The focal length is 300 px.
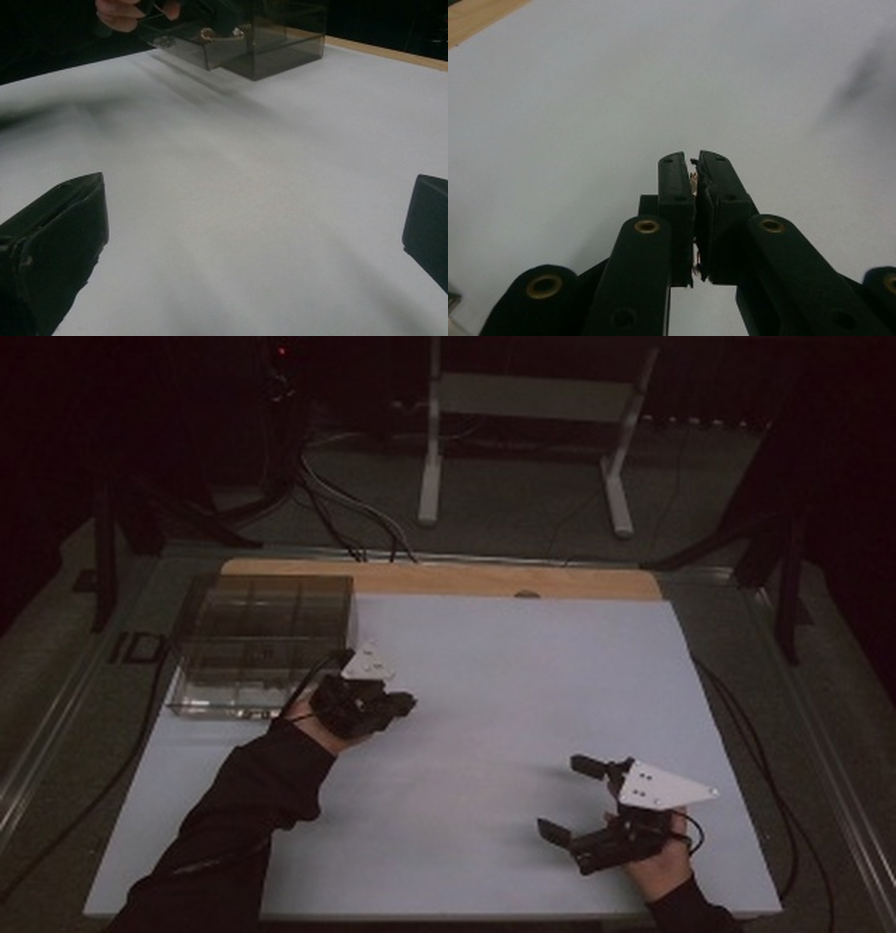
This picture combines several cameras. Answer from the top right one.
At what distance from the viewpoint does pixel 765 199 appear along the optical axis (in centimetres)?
21.7

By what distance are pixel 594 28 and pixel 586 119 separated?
0.395 ft

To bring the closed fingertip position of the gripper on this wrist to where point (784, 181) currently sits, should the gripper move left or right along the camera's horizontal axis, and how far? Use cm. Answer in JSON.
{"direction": "right", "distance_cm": 7.6}

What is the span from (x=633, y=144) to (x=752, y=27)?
19.1 cm

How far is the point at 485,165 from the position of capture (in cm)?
21.9

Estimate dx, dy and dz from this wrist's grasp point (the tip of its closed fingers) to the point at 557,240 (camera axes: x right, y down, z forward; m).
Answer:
(-0.081, 0.040, 0.081)

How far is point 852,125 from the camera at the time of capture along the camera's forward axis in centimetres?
25.6

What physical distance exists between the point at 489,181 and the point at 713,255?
19.4cm

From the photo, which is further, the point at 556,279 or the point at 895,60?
the point at 895,60

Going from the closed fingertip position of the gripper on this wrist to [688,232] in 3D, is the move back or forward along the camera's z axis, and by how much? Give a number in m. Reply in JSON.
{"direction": "back", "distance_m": 0.033}

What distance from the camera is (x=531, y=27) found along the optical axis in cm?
30.4

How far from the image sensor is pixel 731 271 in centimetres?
8.2

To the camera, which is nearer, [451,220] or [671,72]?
[451,220]

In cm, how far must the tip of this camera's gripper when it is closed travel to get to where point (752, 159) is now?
13.3

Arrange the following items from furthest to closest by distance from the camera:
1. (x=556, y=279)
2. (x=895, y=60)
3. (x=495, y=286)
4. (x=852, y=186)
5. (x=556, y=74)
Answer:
(x=895, y=60)
(x=556, y=74)
(x=852, y=186)
(x=495, y=286)
(x=556, y=279)

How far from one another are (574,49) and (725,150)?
0.177 meters

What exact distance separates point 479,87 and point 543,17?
10.9 centimetres

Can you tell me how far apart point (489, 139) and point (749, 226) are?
228mm

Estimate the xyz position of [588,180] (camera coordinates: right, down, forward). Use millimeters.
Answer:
(-60, 9, 217)

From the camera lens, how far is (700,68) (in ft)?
0.929

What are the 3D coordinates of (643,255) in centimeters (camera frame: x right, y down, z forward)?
(-0.6, 1.8, 6.4)

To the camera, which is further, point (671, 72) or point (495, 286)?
point (671, 72)

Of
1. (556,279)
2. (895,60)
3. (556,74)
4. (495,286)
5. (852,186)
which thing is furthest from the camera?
(895,60)

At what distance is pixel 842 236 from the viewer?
0.206 m

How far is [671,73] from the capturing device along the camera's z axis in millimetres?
277

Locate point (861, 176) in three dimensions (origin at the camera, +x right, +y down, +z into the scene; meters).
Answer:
(0.141, 0.007, 0.230)

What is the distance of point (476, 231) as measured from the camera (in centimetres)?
19.3
